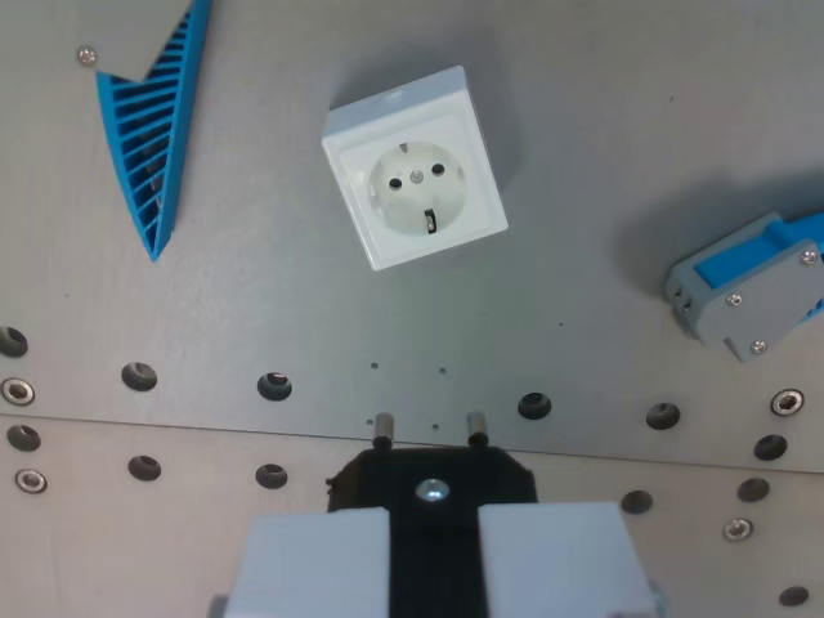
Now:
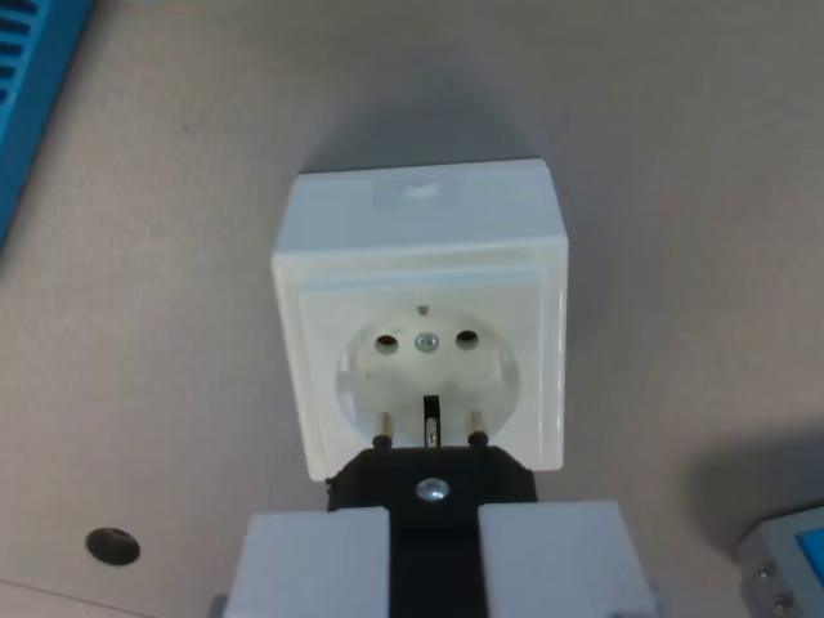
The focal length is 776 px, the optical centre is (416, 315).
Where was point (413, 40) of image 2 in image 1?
[371, 17]
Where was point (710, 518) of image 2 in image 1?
[640, 274]
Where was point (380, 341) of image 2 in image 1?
[392, 184]
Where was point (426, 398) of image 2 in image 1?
[426, 210]
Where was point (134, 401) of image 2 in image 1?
[268, 279]
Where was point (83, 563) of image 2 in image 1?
[258, 404]
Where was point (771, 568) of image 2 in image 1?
[680, 290]
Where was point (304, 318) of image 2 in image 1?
[345, 166]
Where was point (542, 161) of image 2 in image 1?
[459, 65]
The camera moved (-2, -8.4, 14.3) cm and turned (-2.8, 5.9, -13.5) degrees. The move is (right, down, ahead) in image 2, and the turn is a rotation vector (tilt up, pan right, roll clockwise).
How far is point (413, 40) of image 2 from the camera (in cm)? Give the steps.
In image 1: (371, 17)
Lens distortion: small
Without the rotation = (371, 17) rotated by (2.8, -5.9, 13.5) degrees = (367, -41)
Shift in y = -41 - 40 = -81 px
Pixels from centre = -41 - 315 = -356 px
Depth = (focal length · move down - pixels from centre · move ahead) / shift = (776 · (-8.4) - (-356) · 14.3) / (-81) = (-6518.4 - (-5090.8)) / (-81) = -1427.6 / (-81) = 17.6 cm
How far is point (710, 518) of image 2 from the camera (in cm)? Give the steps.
In image 1: (640, 274)
Lens distortion: small
Without the rotation = (640, 274) rotated by (2.8, -5.9, 13.5) degrees = (564, 281)
Shift in y = 281 - 518 = -237 px
Pixels from centre = 281 - 315 = -34 px
Depth = (focal length · move down - pixels from centre · move ahead) / shift = (776 · (-8.4) - (-34) · 14.3) / (-237) = (-6518.4 - (-486.2)) / (-237) = -6032.2 / (-237) = 25.5 cm
